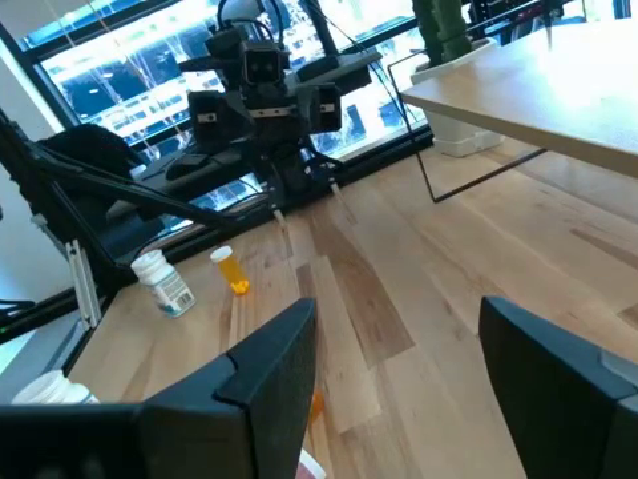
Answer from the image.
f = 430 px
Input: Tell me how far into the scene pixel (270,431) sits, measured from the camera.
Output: 69 mm.
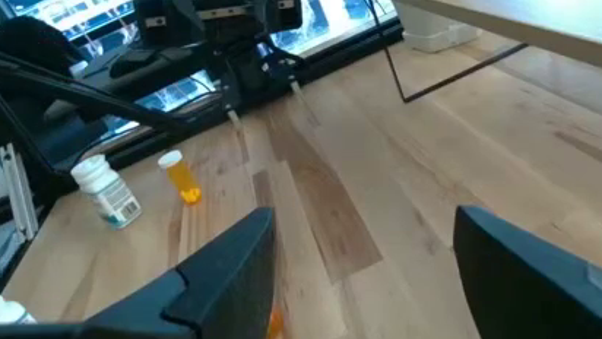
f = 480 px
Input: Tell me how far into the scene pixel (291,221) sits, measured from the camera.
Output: 440 mm.
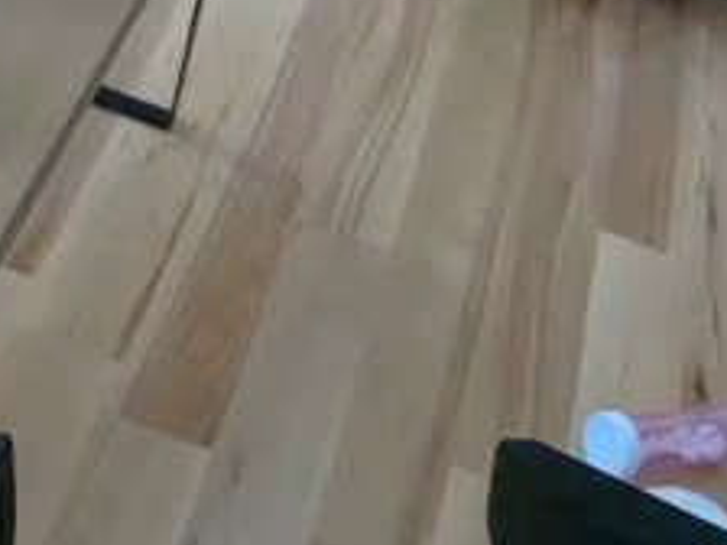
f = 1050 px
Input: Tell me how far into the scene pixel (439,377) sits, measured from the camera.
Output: 441 mm.
